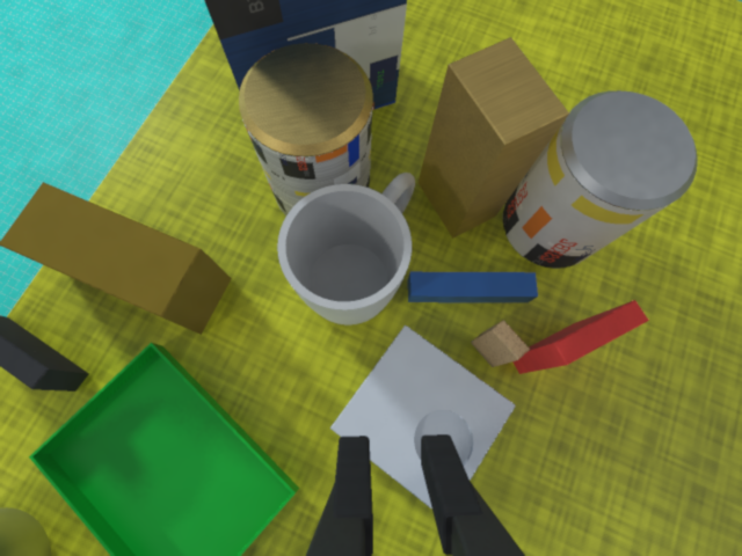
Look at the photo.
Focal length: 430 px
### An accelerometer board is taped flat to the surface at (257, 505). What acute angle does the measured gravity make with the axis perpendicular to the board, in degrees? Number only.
0

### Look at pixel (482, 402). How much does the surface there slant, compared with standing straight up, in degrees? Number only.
90

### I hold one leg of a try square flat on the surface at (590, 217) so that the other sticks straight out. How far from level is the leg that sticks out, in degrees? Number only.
0

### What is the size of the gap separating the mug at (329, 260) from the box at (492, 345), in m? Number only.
0.061

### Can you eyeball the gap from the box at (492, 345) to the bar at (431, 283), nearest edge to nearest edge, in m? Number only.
0.023

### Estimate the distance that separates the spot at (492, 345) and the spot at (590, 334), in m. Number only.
0.059

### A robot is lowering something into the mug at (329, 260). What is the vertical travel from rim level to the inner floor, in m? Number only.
0.075

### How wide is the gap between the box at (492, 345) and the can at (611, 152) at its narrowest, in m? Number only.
0.067

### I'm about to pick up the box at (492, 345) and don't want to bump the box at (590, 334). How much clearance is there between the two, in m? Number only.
0.006

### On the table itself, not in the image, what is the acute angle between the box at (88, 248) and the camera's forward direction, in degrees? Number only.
71

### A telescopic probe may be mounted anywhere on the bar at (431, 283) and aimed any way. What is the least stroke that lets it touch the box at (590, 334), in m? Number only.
0.028

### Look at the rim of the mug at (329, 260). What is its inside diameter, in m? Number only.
0.067

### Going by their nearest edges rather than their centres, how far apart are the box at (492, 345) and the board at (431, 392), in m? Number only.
0.016

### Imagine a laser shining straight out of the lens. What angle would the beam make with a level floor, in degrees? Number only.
74

